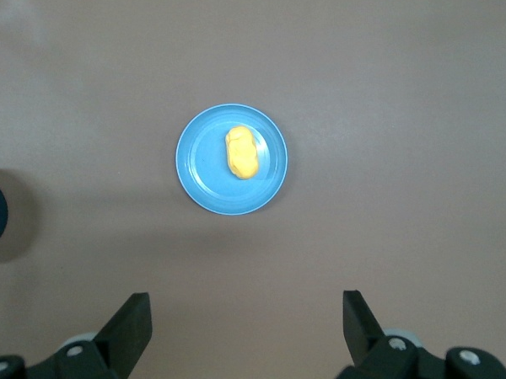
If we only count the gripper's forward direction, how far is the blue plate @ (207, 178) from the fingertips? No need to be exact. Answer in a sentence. I'd say 0.43 m.
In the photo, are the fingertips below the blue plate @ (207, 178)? Yes.
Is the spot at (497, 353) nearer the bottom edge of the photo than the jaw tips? Yes.
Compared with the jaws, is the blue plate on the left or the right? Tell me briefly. left
